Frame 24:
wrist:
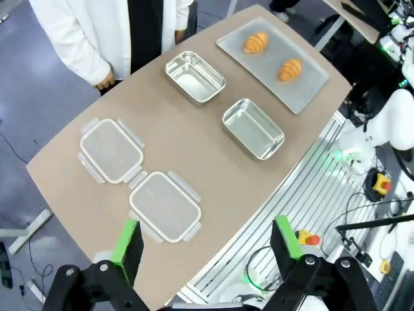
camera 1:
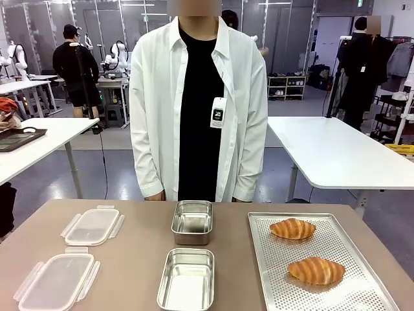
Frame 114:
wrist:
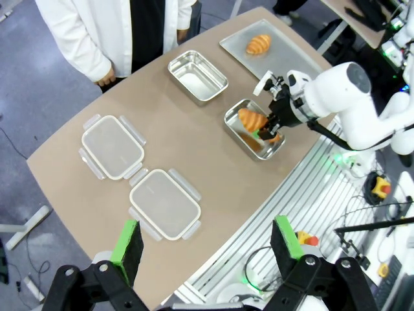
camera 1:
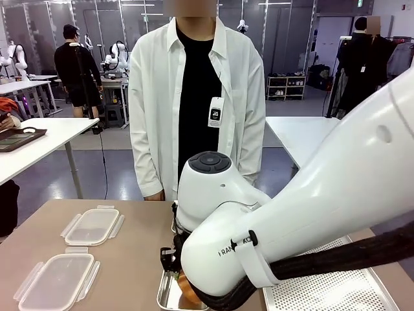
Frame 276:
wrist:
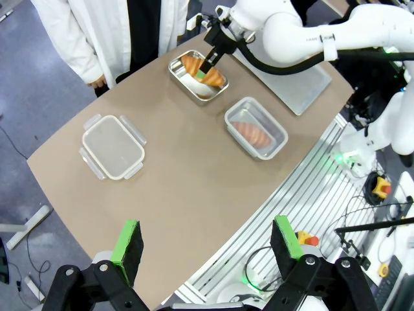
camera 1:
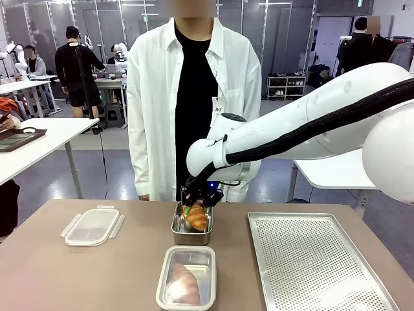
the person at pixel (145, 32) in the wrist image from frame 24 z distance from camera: 67.7 cm
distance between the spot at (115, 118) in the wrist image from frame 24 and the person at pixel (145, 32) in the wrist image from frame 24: 30.1 cm
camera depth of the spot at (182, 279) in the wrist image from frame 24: 59.1 cm
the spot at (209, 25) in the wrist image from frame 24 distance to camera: 200.2 cm
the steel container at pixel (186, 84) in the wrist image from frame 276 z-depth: 75.4 cm
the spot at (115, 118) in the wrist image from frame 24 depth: 68.5 cm
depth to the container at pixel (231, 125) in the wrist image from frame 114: 73.3 cm
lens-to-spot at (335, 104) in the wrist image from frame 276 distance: 85.5 cm
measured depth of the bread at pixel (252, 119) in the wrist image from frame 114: 65.1 cm
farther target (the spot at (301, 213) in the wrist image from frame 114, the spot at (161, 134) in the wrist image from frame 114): the spot at (301, 213) in the wrist image from frame 114
